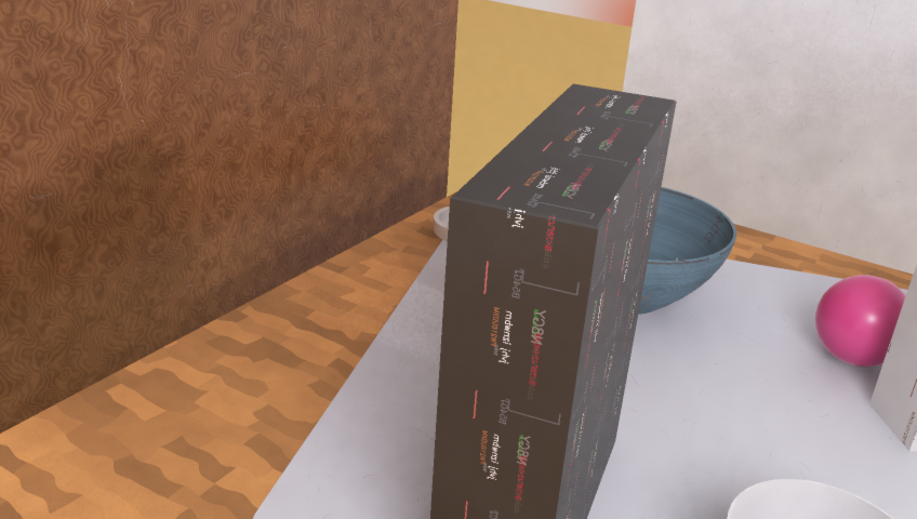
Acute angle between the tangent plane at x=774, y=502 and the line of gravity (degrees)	2
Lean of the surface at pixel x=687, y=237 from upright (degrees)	31
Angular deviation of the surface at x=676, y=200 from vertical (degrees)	9
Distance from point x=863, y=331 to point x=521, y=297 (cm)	34.8
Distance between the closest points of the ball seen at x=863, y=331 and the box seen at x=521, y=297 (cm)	17.3
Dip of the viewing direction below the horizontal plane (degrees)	27
